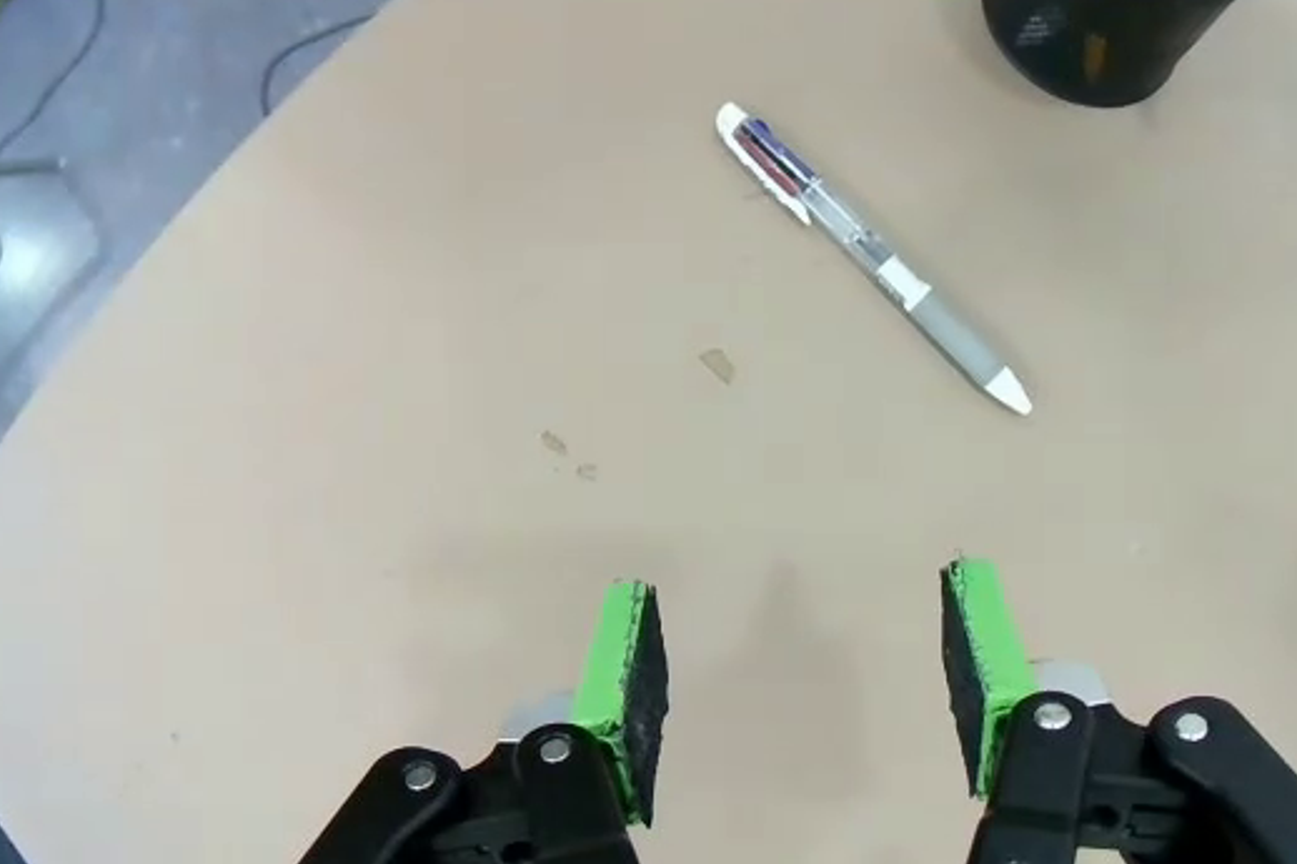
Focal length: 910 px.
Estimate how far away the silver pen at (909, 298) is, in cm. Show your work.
Physical size ≈ 14.3 cm
Opposite edges: (721, 110), (1025, 414)
Apparent size = √((1025 - 721)² + (414 - 110)²) = 430 px
Depth = focal length × physical size / apparent size = 910 × 14.3 / 430 = 30.3 cm
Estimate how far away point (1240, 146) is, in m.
0.309
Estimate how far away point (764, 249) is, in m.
0.298
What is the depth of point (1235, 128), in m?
0.310
